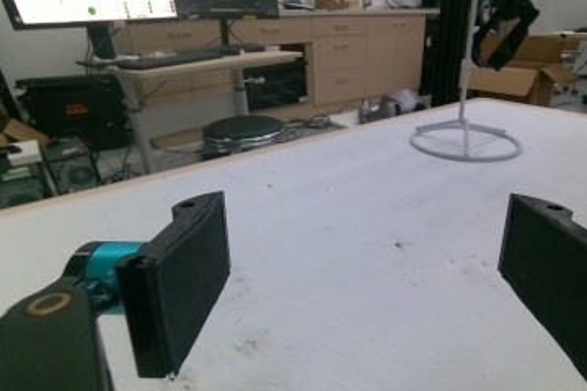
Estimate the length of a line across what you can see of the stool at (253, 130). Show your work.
Actual size ≈ 29.5 cm
Endpoints: (204, 142), (282, 124)
Apparent size = sqrt((282 - 204)^2 + (142 - 124)^2) = 80 px
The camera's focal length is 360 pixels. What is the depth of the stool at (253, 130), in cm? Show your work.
Distance = focal length * actual size / apparent size = 360 * 29.5 / 80 = 132.8 cm
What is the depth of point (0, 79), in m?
2.080
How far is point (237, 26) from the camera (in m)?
2.397
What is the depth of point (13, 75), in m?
2.294
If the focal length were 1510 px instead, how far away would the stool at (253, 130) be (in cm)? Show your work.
Distance = focal length * actual size / apparent size = 1510 * 29.5 / 80 = 556.8 cm
